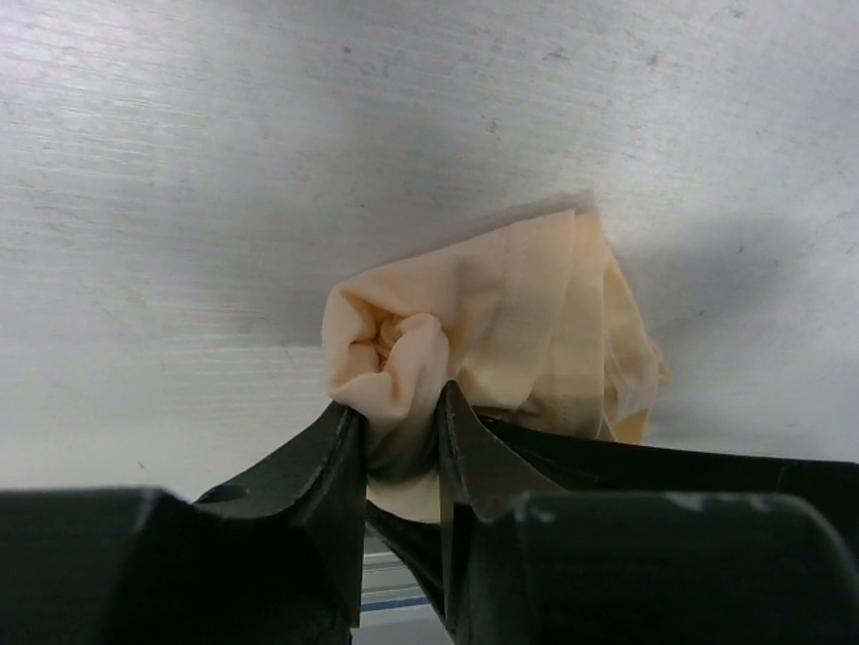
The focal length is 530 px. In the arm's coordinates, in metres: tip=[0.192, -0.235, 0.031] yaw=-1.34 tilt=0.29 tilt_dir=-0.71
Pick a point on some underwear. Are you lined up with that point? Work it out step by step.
Underwear: pixel (499, 331)
Spot straight below the gripper: (409, 389)
Error right in the image ~ 0.027 m
Error up in the image ~ 0.012 m
Image right, in the arm's axes = (cos(yaw), sin(yaw)) = (cos(-1.34), sin(-1.34)) = (0.229, -0.973)
Image up, in the arm's axes = (-sin(yaw), cos(yaw)) = (0.973, 0.229)
Move = error right * image right + error up * image up = 0.027 * (0.229, -0.973) + 0.012 * (0.973, 0.229) = (0.018, -0.024) m
Target = tip + move = (0.192, -0.235) + (0.018, -0.024) = (0.210, -0.259) m
Distance to move = sqrt(0.018**2 + (-0.024)**2) = 0.030 m
Lined up (within 0.02 m)? 0.030 >= 0.02, so no
